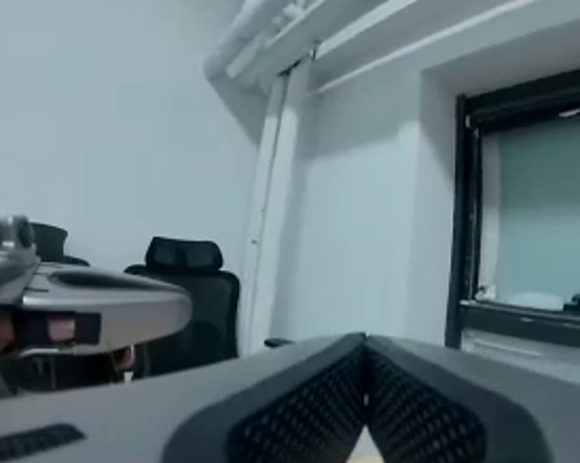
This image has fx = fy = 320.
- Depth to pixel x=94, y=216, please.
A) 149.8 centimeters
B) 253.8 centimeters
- A)
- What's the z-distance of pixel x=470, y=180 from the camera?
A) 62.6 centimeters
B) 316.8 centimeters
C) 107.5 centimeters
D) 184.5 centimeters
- C)
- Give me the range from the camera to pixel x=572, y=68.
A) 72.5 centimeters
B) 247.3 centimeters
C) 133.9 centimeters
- A)
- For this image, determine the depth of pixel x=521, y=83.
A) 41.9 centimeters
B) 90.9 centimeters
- B)
